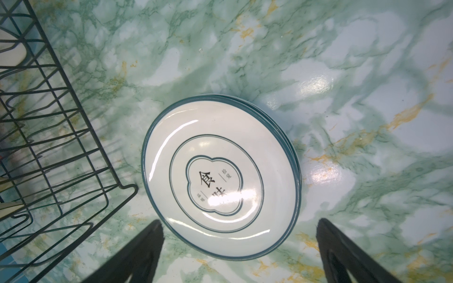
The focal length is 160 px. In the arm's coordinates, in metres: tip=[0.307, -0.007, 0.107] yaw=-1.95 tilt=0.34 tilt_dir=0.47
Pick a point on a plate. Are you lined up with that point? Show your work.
Plate: at (220, 170)
Spot straight below the gripper: (255, 172)
Error right in the image ≈ -0.040 m
Error up in the image ≈ -0.003 m
Image right, in the arm's axes = (cos(yaw), sin(yaw)) = (cos(-1.95), sin(-1.95)) = (-0.370, -0.929)
Image up, in the arm's axes = (-sin(yaw), cos(yaw)) = (0.929, -0.370)
Move = error right × image right + error up × image up = -0.040 × (-0.370, -0.929) + (-0.003) × (0.929, -0.370) = (0.012, 0.038) m
Target = tip + move = (0.307, -0.007) + (0.012, 0.038) = (0.319, 0.031) m
Distance to move = √(0.012² + 0.038²) = 0.040 m
Lined up (within 0.02 m)? 0.040 ≥ 0.02, so no
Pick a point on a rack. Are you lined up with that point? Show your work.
Rack: at (60, 184)
Spot straight below the gripper: (255, 172)
Error right in the image ≈ -0.389 m
Error up in the image ≈ -0.085 m
Image right, in the arm's axes = (cos(yaw), sin(yaw)) = (cos(-1.95), sin(-1.95)) = (-0.370, -0.929)
Image up, in the arm's axes = (-sin(yaw), cos(yaw)) = (0.929, -0.370)
Move = error right × image right + error up × image up = -0.389 × (-0.370, -0.929) + (-0.085) × (0.929, -0.370) = (0.065, 0.393) m
Target = tip + move = (0.307, -0.007) + (0.065, 0.393) = (0.372, 0.386) m
Distance to move = √(0.065² + 0.393²) = 0.398 m
Lined up (within 0.02 m)? 0.398 ≥ 0.02, so no
